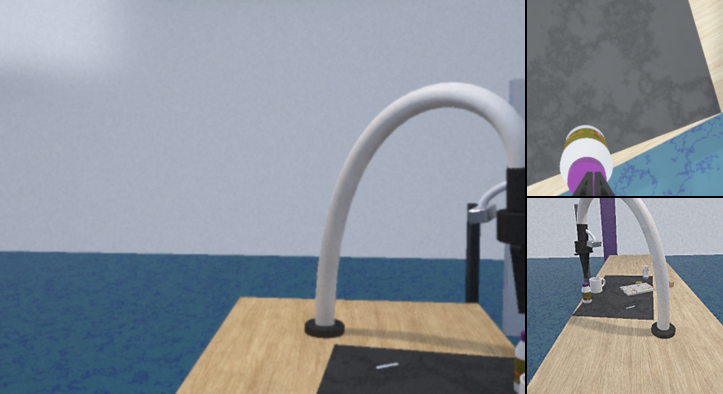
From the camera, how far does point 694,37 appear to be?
29.8cm

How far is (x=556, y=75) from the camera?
0.278 meters

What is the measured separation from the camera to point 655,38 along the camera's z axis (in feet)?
0.957

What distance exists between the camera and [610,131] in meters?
0.293

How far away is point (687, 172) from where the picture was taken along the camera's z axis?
100.1 cm

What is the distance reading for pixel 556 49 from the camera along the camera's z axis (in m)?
0.276

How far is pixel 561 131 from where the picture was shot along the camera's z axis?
284 millimetres

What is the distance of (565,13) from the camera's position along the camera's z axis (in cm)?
27.4

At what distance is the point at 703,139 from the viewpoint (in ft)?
3.275
